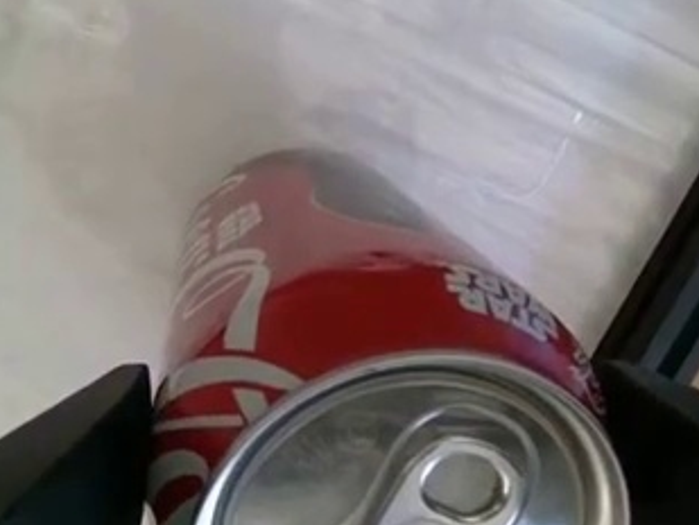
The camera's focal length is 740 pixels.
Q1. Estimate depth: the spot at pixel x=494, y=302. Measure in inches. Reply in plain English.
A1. From the viewpoint of this photo, the spot at pixel x=494, y=302 is 3.7 inches away.

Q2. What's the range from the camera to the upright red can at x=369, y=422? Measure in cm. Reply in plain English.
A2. Measured from the camera, the upright red can at x=369, y=422 is 8.5 centimeters away.

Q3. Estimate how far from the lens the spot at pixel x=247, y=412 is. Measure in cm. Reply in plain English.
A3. In this image, the depth of the spot at pixel x=247, y=412 is roughly 8.4 centimeters.

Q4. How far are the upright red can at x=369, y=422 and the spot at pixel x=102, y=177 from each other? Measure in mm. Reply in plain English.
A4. The segment joining the upright red can at x=369, y=422 and the spot at pixel x=102, y=177 has a length of 119 millimeters.

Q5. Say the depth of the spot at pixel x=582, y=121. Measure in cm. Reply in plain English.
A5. In this image, the depth of the spot at pixel x=582, y=121 is roughly 19.3 centimeters.

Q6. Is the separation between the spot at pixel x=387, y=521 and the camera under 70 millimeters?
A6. nope

